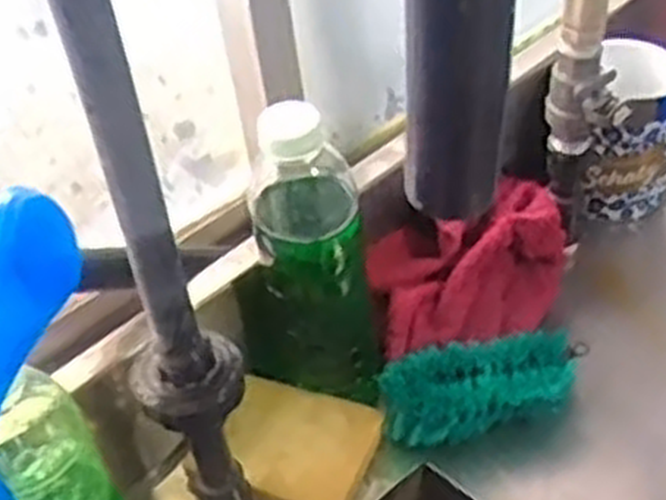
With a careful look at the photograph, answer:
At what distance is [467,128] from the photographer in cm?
20.5

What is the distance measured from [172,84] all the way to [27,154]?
0.349ft

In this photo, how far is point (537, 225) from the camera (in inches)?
26.58

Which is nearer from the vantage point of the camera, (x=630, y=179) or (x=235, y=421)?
(x=235, y=421)

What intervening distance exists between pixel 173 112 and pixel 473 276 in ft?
0.74

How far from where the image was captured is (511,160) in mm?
739

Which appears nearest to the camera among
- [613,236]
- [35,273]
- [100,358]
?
[35,273]

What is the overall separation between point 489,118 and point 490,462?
18.53 inches

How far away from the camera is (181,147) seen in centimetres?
72.1

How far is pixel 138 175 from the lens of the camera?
414mm

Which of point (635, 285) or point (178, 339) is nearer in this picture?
point (178, 339)

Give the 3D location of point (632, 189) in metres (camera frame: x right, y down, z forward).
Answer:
(0.215, -0.043, 0.731)

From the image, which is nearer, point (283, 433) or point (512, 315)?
point (283, 433)

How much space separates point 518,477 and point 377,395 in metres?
0.11

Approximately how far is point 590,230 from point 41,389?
435 mm

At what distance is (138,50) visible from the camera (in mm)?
666

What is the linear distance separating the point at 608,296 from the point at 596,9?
0.23 meters

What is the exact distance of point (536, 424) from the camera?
24.78 inches

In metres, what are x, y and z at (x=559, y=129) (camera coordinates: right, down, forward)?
(0.143, -0.075, 0.650)

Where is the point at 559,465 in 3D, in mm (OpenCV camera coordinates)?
(144, 137, 633)

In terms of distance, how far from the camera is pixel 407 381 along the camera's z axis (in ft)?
2.01

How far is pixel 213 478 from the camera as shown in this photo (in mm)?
548

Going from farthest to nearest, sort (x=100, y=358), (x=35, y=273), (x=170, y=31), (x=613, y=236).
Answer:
(x=613, y=236)
(x=170, y=31)
(x=100, y=358)
(x=35, y=273)
